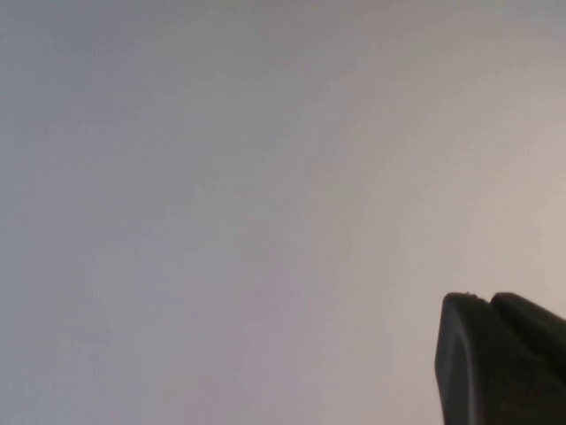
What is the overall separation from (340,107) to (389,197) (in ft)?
0.290

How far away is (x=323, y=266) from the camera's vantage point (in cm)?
46.0

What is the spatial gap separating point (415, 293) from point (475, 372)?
0.403m

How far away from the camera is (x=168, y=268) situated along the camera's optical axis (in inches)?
17.37

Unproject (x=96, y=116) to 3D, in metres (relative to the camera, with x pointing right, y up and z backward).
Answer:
(-0.149, 0.080, -0.429)

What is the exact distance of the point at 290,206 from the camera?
454 mm

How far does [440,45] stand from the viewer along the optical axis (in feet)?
1.533

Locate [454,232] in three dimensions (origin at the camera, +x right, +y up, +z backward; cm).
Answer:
(14.9, -1.3, -47.5)

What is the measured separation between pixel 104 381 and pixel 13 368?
0.070 meters

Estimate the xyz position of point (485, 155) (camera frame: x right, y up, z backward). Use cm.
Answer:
(17.7, 5.5, -47.6)

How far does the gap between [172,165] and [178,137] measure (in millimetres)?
23

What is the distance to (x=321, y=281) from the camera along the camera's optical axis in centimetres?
46.2

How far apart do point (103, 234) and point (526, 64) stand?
39.1cm

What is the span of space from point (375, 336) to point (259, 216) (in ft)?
0.478

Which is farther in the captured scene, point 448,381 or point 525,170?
point 525,170

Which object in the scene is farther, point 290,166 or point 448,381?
point 290,166

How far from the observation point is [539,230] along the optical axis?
0.486 metres

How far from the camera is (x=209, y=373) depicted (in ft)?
1.472

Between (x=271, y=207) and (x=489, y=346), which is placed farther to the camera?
(x=271, y=207)

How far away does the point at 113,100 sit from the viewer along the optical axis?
1.412ft

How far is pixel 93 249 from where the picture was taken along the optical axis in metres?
0.432
